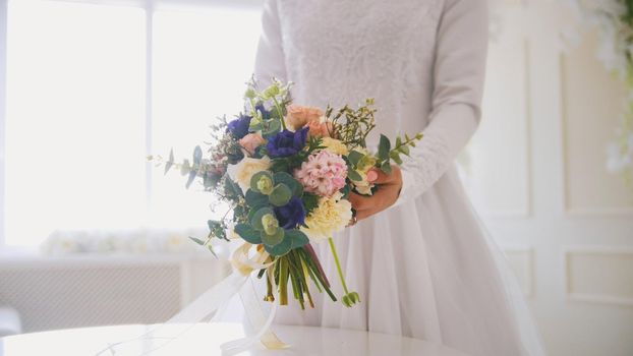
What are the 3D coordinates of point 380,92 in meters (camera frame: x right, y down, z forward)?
(0.14, -0.18, 1.27)

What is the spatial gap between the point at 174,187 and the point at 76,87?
2.59ft

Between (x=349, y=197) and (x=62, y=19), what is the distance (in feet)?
10.2

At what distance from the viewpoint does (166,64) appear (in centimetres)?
360

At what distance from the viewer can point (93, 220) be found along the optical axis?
3.41 m

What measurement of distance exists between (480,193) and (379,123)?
2.50m

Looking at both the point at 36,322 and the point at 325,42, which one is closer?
the point at 325,42

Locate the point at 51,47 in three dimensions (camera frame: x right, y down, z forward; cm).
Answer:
(-151, -74, 340)

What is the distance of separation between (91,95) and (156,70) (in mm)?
400

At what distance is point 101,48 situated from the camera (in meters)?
3.48

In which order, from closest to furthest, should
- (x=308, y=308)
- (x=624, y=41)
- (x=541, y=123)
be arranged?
(x=308, y=308) → (x=624, y=41) → (x=541, y=123)

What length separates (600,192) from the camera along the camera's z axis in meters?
3.03

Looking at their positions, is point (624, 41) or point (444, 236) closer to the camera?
point (444, 236)

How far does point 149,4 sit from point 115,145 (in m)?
0.86

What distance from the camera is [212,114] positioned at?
369cm

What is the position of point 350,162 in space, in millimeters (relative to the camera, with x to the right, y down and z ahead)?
(47, -22, 818)

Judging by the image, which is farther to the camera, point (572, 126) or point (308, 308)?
point (572, 126)

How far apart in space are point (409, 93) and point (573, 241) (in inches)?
87.3

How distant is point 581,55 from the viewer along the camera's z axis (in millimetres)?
3137

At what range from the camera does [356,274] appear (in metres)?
1.13

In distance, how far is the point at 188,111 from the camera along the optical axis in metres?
3.62

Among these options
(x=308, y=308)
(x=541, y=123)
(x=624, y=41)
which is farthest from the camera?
(x=541, y=123)

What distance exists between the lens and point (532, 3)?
3363mm
